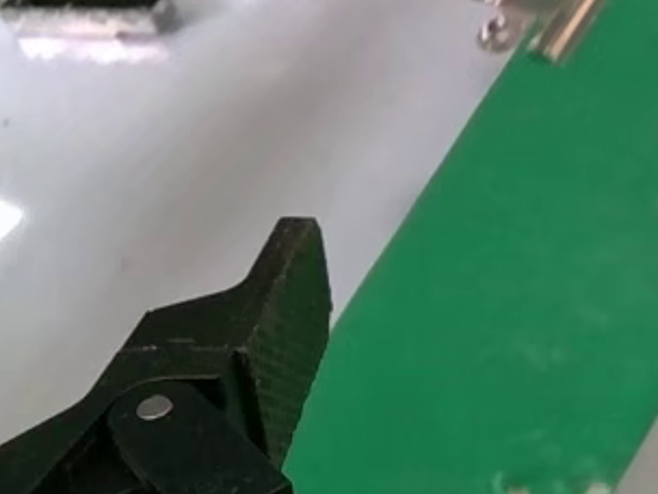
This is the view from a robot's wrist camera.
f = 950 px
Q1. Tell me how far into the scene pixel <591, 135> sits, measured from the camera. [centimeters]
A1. 32 cm

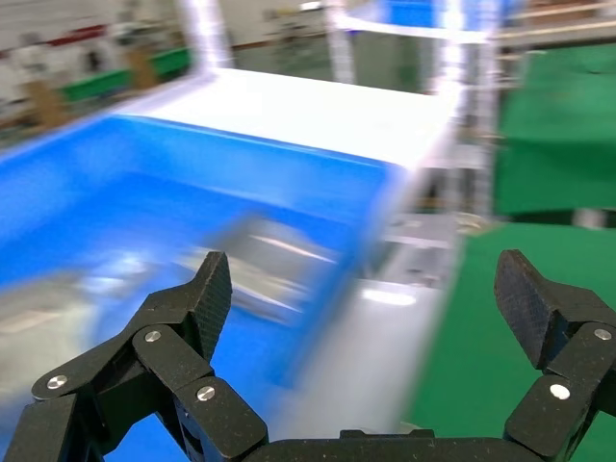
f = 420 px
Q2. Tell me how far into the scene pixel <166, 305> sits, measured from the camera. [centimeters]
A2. 12 cm

